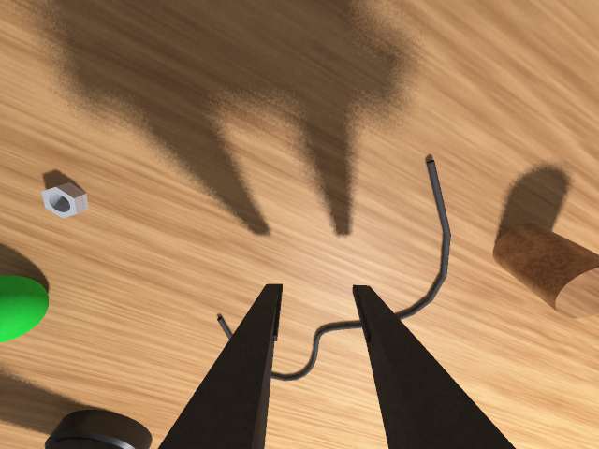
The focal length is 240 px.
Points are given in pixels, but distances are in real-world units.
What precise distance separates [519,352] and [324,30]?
0.265 meters

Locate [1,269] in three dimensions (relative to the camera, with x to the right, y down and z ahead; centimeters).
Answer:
(-19.5, 3.0, 15.9)

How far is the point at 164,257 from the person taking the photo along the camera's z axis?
0.506ft

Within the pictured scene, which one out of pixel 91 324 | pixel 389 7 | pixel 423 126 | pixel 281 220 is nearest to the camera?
pixel 389 7

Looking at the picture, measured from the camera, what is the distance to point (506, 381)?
0.211 m

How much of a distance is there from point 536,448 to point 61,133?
498 mm

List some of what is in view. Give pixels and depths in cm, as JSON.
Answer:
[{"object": "cylinder", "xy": [551, 268], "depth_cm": 11.8}, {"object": "nut", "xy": [61, 204], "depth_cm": 13.4}, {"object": "ball", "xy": [21, 306], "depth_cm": 14.1}]

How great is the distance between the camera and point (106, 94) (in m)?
0.114

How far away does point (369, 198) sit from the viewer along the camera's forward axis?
0.448 ft

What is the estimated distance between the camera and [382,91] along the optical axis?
0.113 meters

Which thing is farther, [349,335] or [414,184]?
[349,335]

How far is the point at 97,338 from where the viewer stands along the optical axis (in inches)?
7.38

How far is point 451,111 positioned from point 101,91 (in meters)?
0.166

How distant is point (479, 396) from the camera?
0.725 ft

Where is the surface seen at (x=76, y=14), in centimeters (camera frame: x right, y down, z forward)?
(-9.3, -8.7, 10.1)

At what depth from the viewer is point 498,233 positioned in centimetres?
14.6

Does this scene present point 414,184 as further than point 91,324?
No

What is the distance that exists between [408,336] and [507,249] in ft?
0.316
